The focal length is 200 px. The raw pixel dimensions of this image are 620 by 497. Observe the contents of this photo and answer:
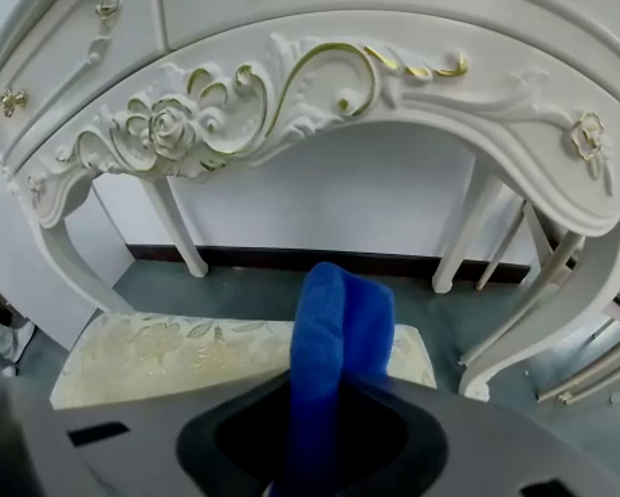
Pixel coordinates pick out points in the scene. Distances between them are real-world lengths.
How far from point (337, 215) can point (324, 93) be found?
21.11 inches

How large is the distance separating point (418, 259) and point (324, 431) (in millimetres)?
698

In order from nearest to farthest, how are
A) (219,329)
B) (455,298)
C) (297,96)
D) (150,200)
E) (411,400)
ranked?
(411,400) < (297,96) < (219,329) < (150,200) < (455,298)

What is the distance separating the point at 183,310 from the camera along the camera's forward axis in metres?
0.664

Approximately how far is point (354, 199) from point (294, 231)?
0.225 metres

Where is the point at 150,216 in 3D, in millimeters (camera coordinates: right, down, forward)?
(-659, -142, 725)

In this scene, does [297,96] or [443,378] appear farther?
[443,378]

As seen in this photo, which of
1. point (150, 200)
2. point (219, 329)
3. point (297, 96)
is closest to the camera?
point (297, 96)

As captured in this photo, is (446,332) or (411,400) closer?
(411,400)

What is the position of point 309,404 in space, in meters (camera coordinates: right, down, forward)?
(-0.001, 0.073, 0.079)

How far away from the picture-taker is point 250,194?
610 mm

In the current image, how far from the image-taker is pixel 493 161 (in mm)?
84

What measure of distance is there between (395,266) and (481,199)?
1.208 ft

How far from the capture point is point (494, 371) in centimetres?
27.2

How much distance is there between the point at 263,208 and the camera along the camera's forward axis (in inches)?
25.13

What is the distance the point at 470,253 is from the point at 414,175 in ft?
1.215

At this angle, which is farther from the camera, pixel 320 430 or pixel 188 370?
pixel 188 370

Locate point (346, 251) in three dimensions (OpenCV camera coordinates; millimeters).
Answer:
(128, 11, 696)

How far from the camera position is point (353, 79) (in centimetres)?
8.0

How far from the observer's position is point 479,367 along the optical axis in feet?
0.989

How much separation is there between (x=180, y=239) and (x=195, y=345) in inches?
24.45

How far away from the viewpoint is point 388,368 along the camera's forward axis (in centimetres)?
10.7

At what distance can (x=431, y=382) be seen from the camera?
10.4 centimetres
